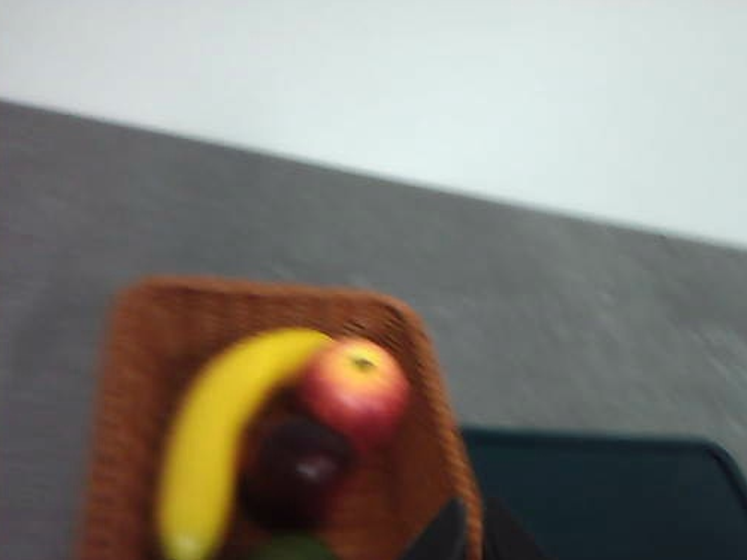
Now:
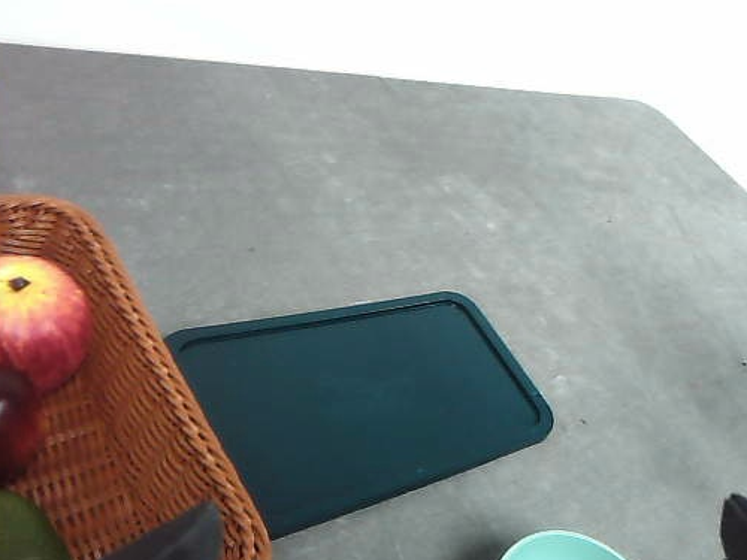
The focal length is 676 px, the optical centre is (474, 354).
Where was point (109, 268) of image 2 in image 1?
[427, 363]
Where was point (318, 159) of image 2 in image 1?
[595, 296]
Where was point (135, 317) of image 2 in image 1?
[440, 409]
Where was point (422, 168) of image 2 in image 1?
[689, 317]
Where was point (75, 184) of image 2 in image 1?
[401, 290]
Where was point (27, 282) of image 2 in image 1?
[368, 364]
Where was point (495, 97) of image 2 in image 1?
out of view
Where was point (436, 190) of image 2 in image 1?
[702, 340]
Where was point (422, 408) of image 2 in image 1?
[668, 553]
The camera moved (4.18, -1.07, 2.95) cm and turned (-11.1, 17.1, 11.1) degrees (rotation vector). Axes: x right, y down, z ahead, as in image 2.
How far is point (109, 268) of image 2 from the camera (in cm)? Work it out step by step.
Match in image 1: (427, 363)
Lens distortion: small
Without the rotation = (427, 363) rotated by (11.1, -17.1, -11.1) degrees = (201, 257)
Disparity in x = 201 - 109 = 92 px
Pixels from centre = 201 - 474 = -273 px
Depth = (focal length * move right - pixels from centre * move ahead) / disparity = (676 * 4.18 - (-273) * 2.95) / 92 = (2825.68 - (-805.35)) / 92 = 3631.03 / 92 = 39.5 cm
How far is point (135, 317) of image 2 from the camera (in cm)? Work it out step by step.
Match in image 1: (440, 409)
Lens distortion: small
Without the rotation = (440, 409) rotated by (11.1, -17.1, -11.1) degrees = (228, 303)
Disparity in x = 228 - 135 = 93 px
Pixels from centre = 228 - 474 = -246 px
Depth = (focal length * move right - pixels from centre * move ahead) / disparity = (676 * 4.18 - (-246) * 2.95) / 93 = (2825.68 - (-725.7)) / 93 = 3551.38 / 93 = 38.2 cm
